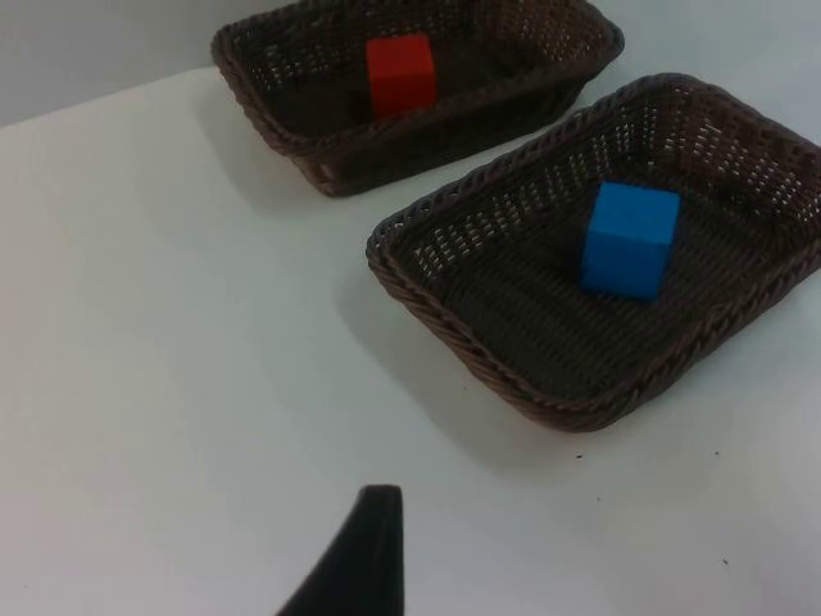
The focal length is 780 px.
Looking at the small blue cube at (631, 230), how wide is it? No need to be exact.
I'd say 5 cm.
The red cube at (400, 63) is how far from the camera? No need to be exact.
About 60 cm.
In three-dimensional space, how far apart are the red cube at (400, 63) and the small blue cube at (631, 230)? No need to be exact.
About 23 cm.
